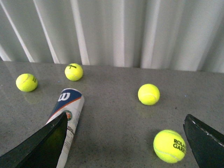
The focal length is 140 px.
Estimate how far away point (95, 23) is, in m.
0.554
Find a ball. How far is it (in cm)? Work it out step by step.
Location: (169, 146)
Opposite edges: (158, 157), (180, 135)
Size in the image = √((180 − 158)² + (157 − 135)²) = 31 px
True size ≈ 6.8 cm
Distance from the camera = focal length × true size / size in the image = 140 × 6.8 / 31 = 30.7 cm
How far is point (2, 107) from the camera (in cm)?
47.3
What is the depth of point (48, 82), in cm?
57.6
